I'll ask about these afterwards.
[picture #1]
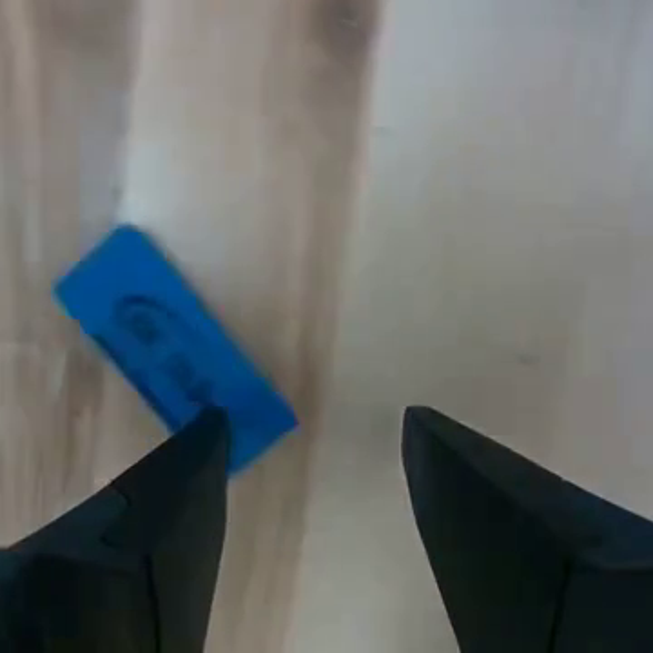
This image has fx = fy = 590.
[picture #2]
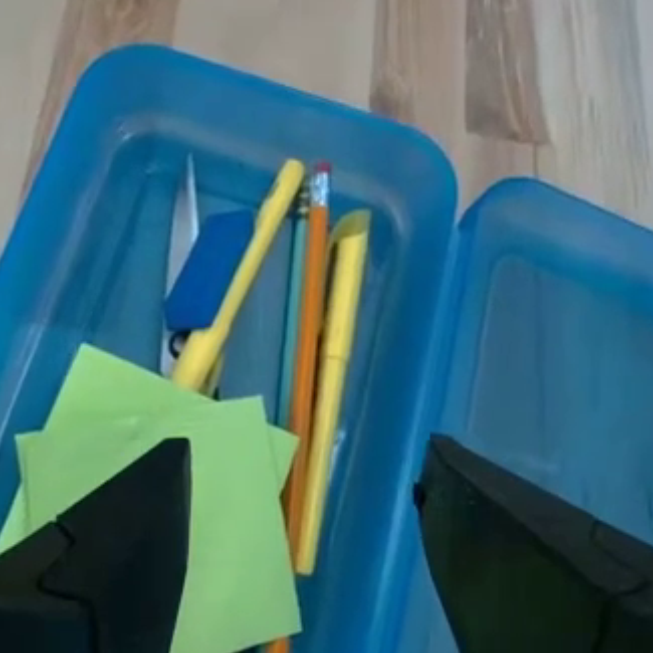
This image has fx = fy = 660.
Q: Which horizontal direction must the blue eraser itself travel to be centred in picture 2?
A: right
